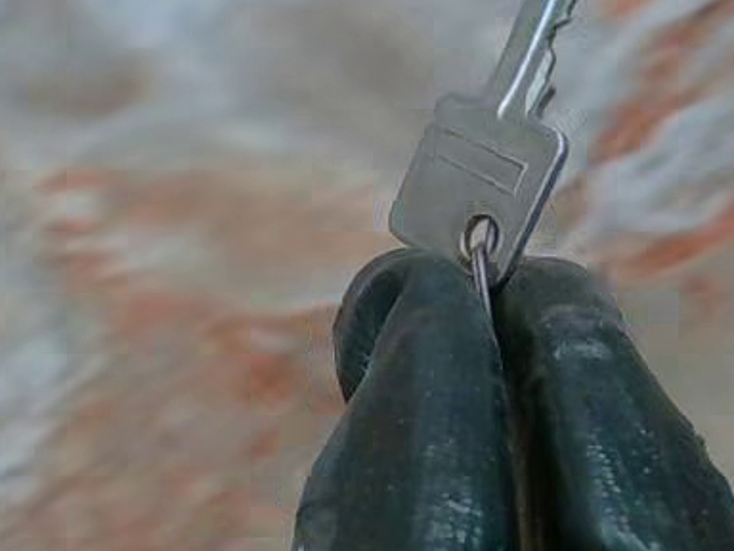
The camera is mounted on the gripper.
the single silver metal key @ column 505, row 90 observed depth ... 10.3 centimetres
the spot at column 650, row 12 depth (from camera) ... 31.3 centimetres
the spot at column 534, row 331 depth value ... 7.6 centimetres
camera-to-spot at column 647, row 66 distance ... 32.9 centimetres
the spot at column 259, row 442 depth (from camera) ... 44.3 centimetres
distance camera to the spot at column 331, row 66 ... 30.6 centimetres
